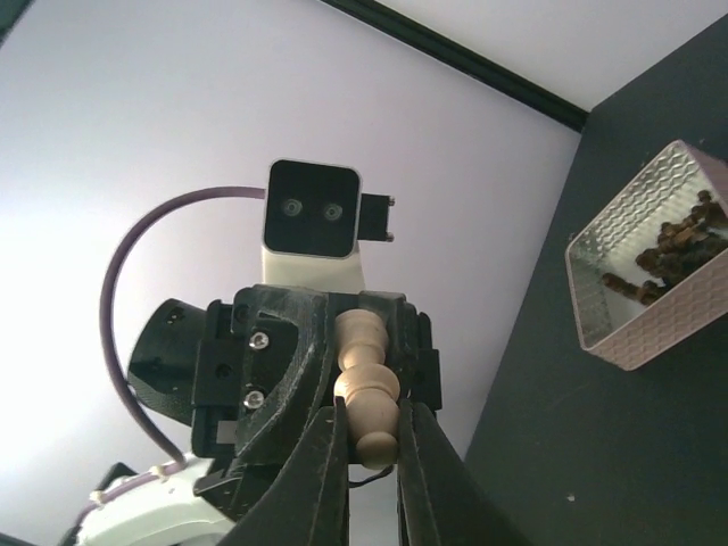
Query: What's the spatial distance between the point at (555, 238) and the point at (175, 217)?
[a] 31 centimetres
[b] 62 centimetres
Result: [b]
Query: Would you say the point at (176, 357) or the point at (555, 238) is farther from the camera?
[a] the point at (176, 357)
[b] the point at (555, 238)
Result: [b]
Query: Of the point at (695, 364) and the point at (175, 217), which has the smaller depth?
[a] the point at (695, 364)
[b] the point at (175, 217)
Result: [a]
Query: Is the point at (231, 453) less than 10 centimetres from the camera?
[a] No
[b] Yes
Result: [a]
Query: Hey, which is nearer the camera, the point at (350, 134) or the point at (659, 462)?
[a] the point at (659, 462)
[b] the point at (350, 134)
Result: [a]
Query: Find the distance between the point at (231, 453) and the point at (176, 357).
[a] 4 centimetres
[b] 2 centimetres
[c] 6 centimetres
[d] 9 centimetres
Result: [d]
